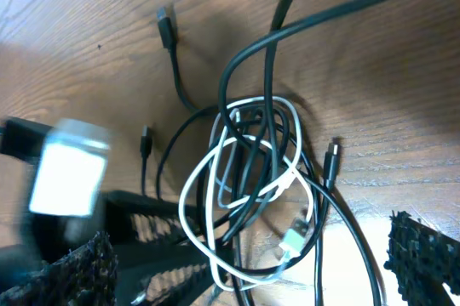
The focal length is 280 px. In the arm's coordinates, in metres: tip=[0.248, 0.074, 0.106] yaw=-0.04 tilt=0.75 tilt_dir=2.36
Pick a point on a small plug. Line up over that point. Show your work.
Small plug: pixel (168, 35)
Where the gripper would land: (336, 210)
Offset right in the picture: about -0.164 m
Offset up in the picture: about 0.161 m
Picture right, in the arm's axes = (cos(yaw), sin(yaw)) = (cos(-0.04), sin(-0.04)) = (0.999, -0.040)
Picture up, in the arm's axes = (-sin(yaw), cos(yaw)) = (0.040, 0.999)
Move = offset right * picture right + offset up * picture up = -0.164 * (0.999, -0.040) + 0.161 * (0.040, 0.999) = (-0.157, 0.167) m
Goal = tip + move = (0.248, 0.074) + (-0.157, 0.167) = (0.091, 0.241) m
Length of the move = sqrt((-0.157)^2 + 0.167^2) = 0.229 m
Already lined up (within 0.02 m)? 0.229 >= 0.02, so no
